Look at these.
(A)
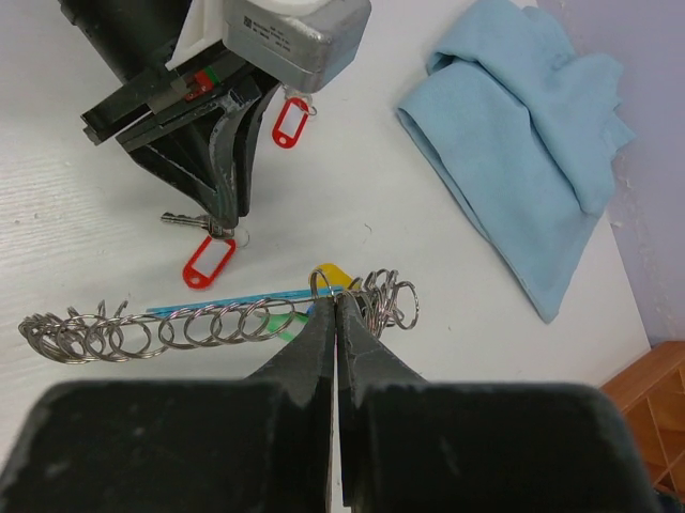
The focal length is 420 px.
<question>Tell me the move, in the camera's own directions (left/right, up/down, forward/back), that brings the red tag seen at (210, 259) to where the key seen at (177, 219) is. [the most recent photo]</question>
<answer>Left 0.021 m, then up 0.028 m, then back 0.009 m</answer>
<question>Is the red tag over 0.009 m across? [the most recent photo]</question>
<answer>Yes</answer>
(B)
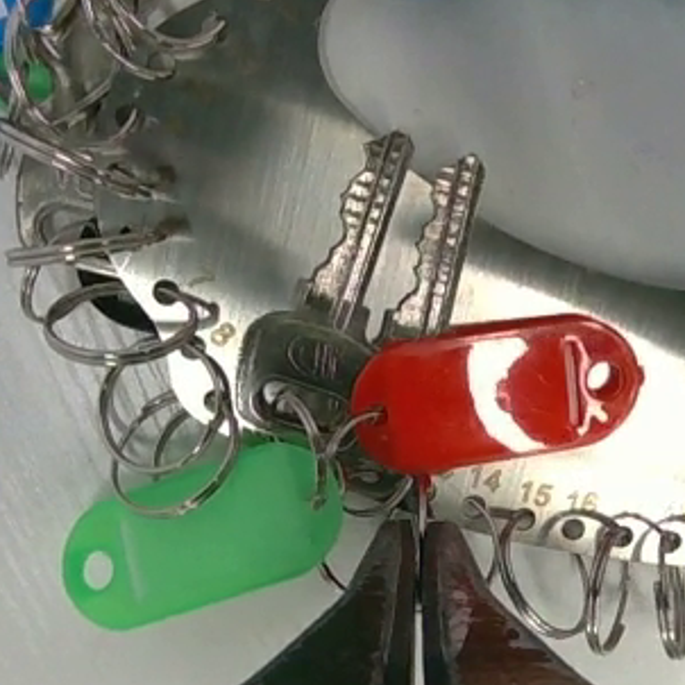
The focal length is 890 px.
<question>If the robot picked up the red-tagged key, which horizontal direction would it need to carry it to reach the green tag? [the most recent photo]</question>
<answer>Left</answer>
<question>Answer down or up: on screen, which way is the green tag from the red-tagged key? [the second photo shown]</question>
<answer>Down</answer>
